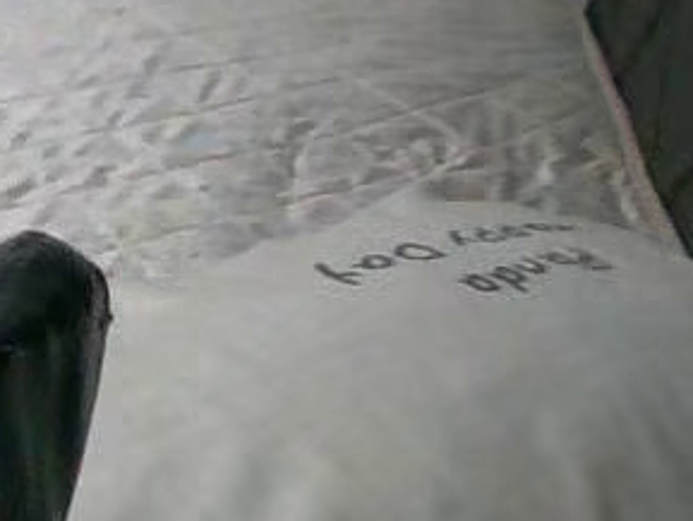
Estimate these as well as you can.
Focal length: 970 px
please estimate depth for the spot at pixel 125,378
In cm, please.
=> 34.8 centimeters from the camera.
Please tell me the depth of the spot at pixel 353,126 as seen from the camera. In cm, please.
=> 92.3 centimeters or so.
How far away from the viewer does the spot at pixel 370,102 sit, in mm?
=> 967 millimeters or so.
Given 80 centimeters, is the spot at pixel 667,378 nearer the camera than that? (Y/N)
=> Y
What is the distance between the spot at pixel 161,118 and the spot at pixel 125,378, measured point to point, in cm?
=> 58.1 centimeters
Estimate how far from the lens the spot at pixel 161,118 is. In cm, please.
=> 89.6 centimeters.
